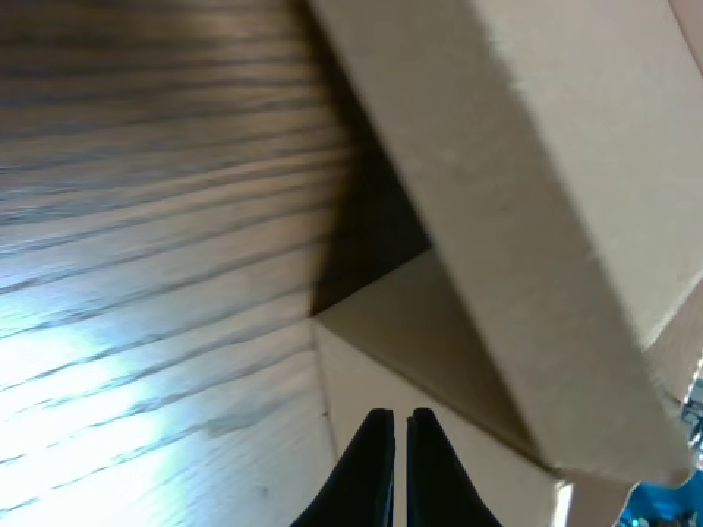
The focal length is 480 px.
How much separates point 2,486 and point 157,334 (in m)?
0.050

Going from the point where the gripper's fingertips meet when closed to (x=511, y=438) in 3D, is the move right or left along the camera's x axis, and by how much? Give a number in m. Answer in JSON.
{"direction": "right", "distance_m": 0.034}

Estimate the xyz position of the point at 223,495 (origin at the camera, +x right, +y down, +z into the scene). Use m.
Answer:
(-0.047, 0.085, 0.179)

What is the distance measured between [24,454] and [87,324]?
0.119ft

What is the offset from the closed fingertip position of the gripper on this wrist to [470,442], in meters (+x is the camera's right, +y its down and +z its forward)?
(0.026, 0.018, 0.039)

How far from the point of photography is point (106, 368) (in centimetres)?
13.4

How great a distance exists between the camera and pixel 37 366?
0.402 ft

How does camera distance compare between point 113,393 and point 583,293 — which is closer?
point 583,293

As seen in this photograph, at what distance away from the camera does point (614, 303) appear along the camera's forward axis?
9.7 cm

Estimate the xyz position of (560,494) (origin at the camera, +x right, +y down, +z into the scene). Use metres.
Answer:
(0.054, 0.060, 0.118)

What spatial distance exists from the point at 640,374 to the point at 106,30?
0.454 feet

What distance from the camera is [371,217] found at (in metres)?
0.184

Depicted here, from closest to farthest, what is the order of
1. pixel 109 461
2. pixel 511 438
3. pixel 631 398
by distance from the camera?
pixel 631 398 < pixel 511 438 < pixel 109 461

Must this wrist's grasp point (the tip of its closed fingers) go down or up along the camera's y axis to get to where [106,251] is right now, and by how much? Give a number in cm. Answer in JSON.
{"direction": "up", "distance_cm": 3.7}

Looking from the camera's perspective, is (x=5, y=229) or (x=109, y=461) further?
(x=109, y=461)

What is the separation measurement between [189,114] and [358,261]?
0.275 feet

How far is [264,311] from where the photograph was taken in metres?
0.164

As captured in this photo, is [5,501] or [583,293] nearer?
[583,293]

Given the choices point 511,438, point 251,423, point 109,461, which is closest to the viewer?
point 511,438

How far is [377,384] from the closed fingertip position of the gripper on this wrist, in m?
0.069

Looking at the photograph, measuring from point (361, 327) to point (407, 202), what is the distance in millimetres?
58

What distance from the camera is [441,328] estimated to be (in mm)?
161

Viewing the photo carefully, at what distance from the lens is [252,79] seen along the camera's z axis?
13.5 cm

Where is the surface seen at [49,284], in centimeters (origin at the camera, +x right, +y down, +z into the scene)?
(-7.1, 0.5, 11.9)

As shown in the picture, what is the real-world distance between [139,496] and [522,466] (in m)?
0.118

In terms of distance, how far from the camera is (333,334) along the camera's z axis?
0.173 metres

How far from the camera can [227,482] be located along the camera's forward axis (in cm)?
17.8
